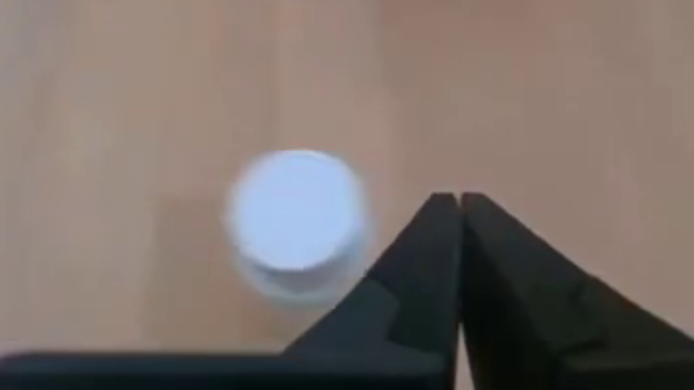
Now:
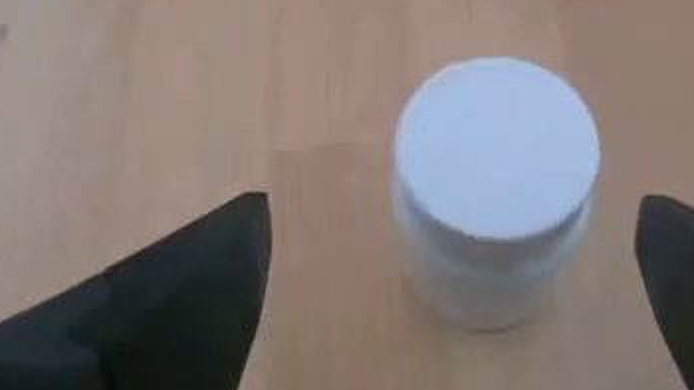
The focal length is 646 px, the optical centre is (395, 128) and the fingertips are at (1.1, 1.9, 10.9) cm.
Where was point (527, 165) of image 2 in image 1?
[312, 223]
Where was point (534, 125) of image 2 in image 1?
[319, 197]
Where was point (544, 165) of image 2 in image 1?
[322, 223]
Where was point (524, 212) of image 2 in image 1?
[307, 253]
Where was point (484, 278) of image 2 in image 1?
[287, 296]
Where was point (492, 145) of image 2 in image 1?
[292, 209]
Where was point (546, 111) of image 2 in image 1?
[321, 192]
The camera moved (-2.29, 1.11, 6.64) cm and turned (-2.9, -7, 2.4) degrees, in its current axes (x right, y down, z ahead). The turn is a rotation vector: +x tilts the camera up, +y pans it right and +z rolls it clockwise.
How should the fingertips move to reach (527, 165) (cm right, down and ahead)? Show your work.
In image 1: (312, 223)
Lens distortion: small
Corrected for the turn = (312, 223) rotated by (2.9, 7, -2.4) degrees = (395, 191)
Shift in x = 395 - 527 = -132 px
Pixels from centre = 395 - 395 = 0 px
Depth = (focal length * move right - pixels from centre * move ahead) / shift = (646 * (-2.29) - 0 * 6.64) / (-132) = (-1479.34 - 0) / (-132) = -1479.34 / (-132) = 11.2 cm
Right of the camera = (x - centre x) * depth / focal length = (527 - 395) * 11.2 / 646 = 2.3 cm
Down from the camera = (y - centre y) * depth / focal length = (165 - 128) * 11.2 / 646 = 0.6 cm
From the fingertips = (right, down, depth) - fingertips = (2.3, 0.6, 11.2) - (1.1, 1.9, 10.9) = (1.2, -1.3, 0.3) cm
Would the fingertips close on that exact spot? maybe
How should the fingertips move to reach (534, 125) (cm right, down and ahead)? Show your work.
In image 1: (319, 197)
Lens distortion: small
Corrected for the turn = (319, 197) rotated by (2.9, 7, -2.4) degrees = (401, 165)
Shift in x = 401 - 534 = -133 px
Pixels from centre = 401 - 395 = 6 px
Depth = (focal length * move right - pixels from centre * move ahead) / shift = (646 * (-2.29) - 6 * 6.64) / (-133) = (-1479.34 - 39.84) / (-133) = -1519.18 / (-133) = 11.4 cm
Right of the camera = (x - centre x) * depth / focal length = (534 - 395) * 11.4 / 646 = 2.5 cm
Down from the camera = (y - centre y) * depth / focal length = (125 - 128) * 11.4 / 646 = -0.1 cm
From the fingertips = (right, down, depth) - fingertips = (2.5, -0.1, 11.4) - (1.1, 1.9, 10.9) = (1.4, -2.0, 0.5) cm
Would the fingertips close on that exact spot? maybe
